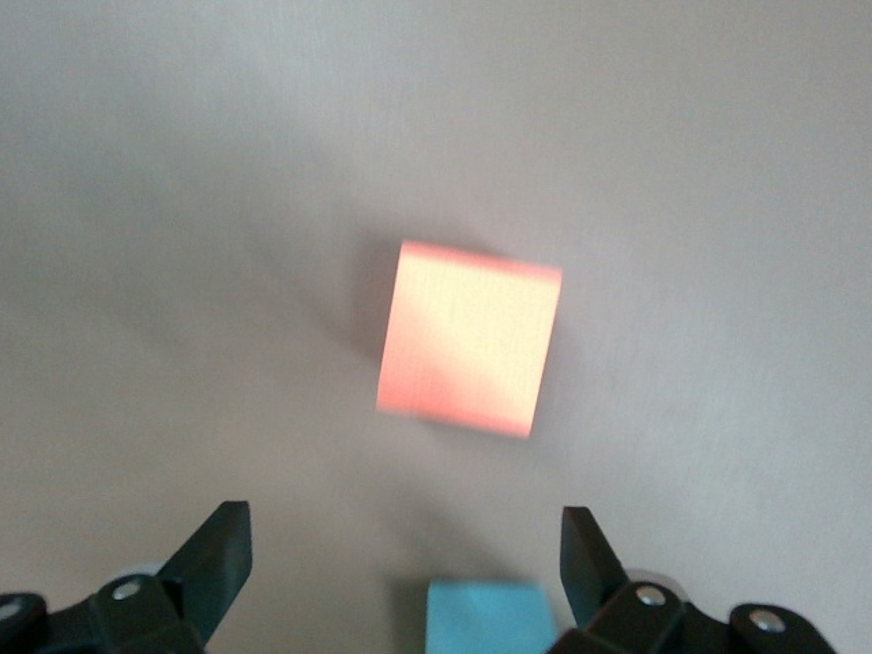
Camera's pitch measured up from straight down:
7°
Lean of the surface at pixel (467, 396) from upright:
89°
